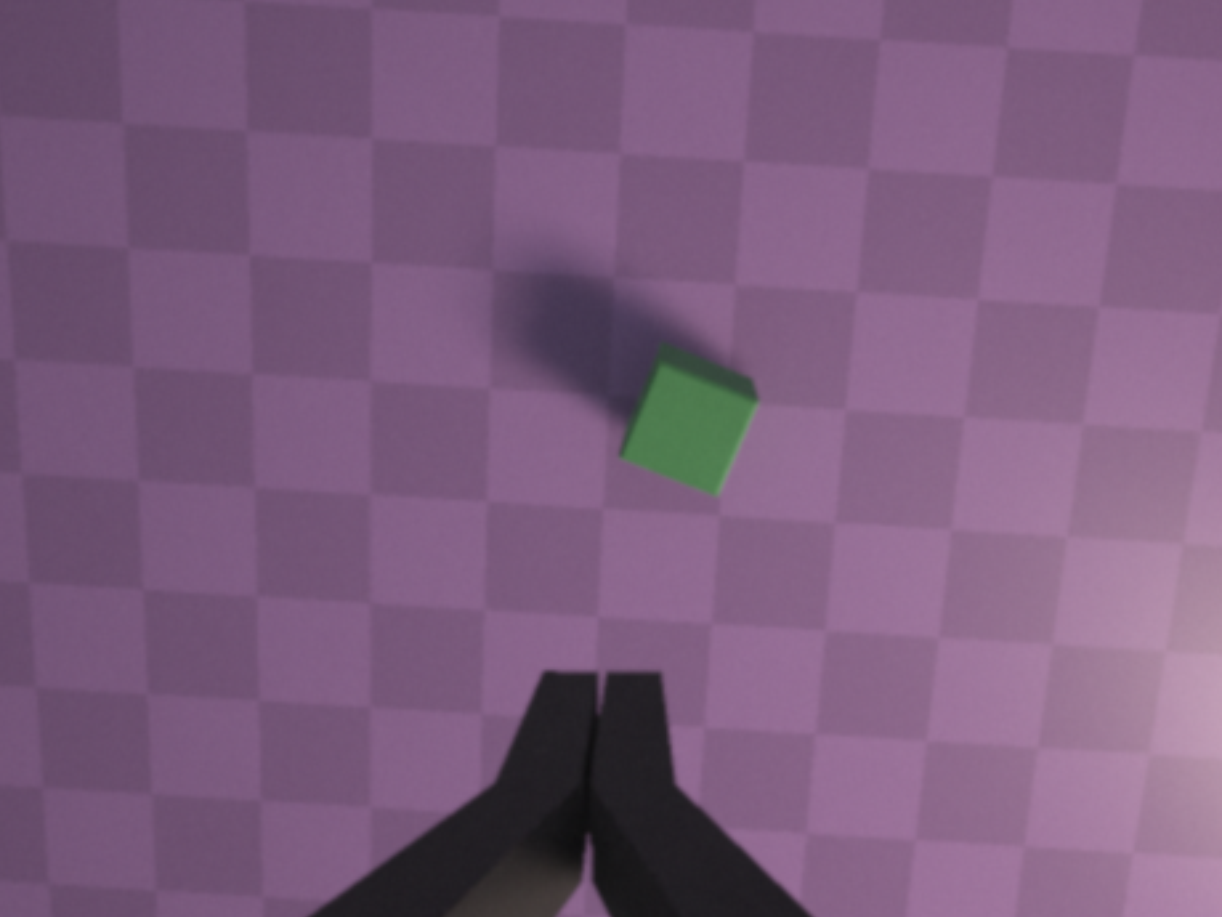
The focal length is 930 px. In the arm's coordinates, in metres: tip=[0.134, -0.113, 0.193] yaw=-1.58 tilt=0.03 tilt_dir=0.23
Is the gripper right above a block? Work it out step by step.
Block: pixel (689, 418)
Spot straight below the gripper: (655, 391)
Gap right in the image ≈ 0.011 m
Gap up in the image ≈ -0.009 m
Image right, in the arm's axes = (cos(yaw), sin(yaw)) = (cos(-1.58), sin(-1.58)) = (-0.009, -1.000)
Image up, in the arm's axes = (-sin(yaw), cos(yaw)) = (1.000, -0.009)
Move = gap right · image right + gap up · image up = 0.011 · (-0.009, -1.000) + (-0.009) · (1.000, -0.009) = (-0.009, -0.011) m
New position = tip + move = (0.134, -0.113) + (-0.009, -0.011) = (0.125, -0.124) m
Length of the move = √((-0.009)² + (-0.011)²) = 0.014 m
Lined up (within 0.02 m)? 0.014 < 0.02, so yes
